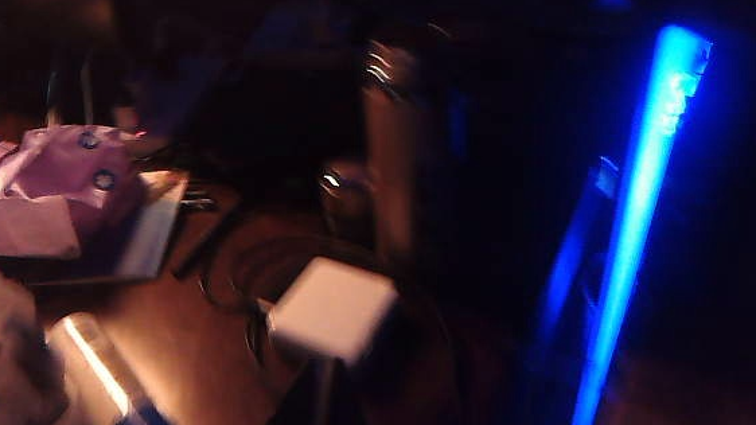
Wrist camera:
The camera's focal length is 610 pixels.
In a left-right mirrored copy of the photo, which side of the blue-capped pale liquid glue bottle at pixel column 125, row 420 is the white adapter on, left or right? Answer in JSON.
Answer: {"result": "left"}
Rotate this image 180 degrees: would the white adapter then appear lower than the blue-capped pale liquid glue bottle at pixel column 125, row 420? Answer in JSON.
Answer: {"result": "yes"}
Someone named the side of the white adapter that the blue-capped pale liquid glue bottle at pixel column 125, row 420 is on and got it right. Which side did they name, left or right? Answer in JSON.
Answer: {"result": "left"}
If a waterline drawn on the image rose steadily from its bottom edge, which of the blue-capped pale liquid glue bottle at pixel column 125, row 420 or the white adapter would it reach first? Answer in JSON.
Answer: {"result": "the blue-capped pale liquid glue bottle"}
